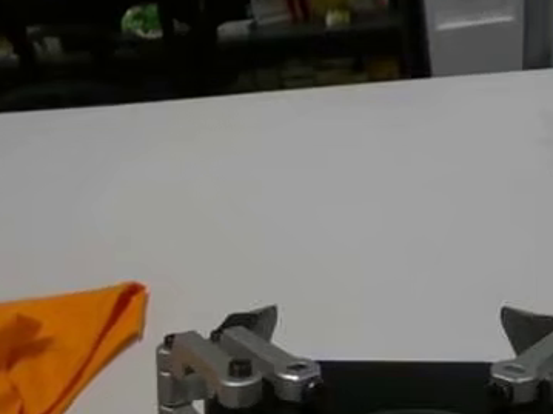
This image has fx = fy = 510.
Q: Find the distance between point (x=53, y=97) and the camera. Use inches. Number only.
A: 50.2
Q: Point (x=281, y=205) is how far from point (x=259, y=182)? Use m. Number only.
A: 0.050
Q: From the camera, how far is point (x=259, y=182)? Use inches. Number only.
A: 19.8
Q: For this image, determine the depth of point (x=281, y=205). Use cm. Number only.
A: 46.3
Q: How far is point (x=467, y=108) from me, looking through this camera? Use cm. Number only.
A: 50.2
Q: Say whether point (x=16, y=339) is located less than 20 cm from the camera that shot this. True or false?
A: False
